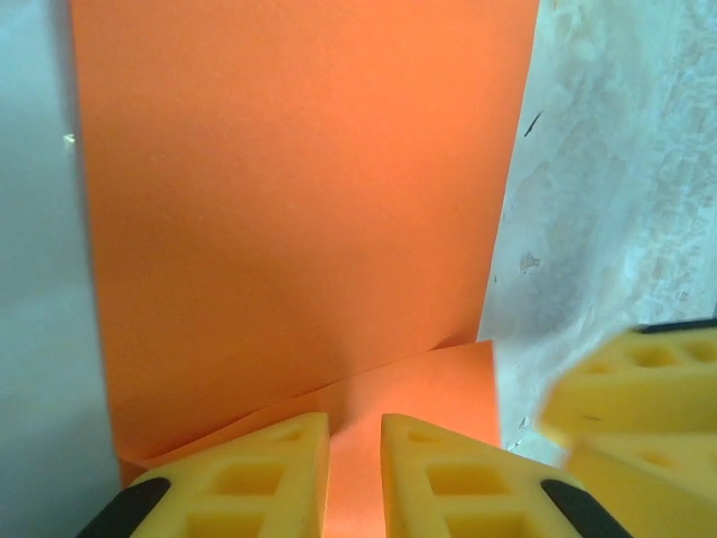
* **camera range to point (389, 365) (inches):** 4.0
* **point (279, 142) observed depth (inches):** 2.7
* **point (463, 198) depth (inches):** 4.2
